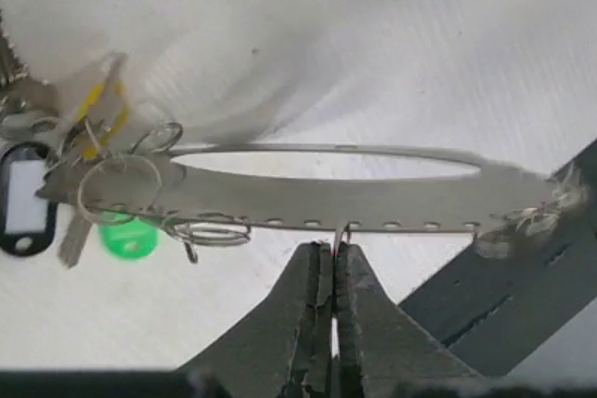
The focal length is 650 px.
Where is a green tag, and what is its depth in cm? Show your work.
Location: (129, 238)
Edges: (105, 245), (158, 235)
Apparent size = √((158 - 105)² + (245 - 235)²) = 54 px
True size ≈ 2.1 cm
Distance from the camera = focal length × true size / apparent size = 650 × 2.1 / 54 = 25.3 cm
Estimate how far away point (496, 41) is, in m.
0.319
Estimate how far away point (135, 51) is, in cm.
24.1
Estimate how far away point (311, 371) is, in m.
0.080
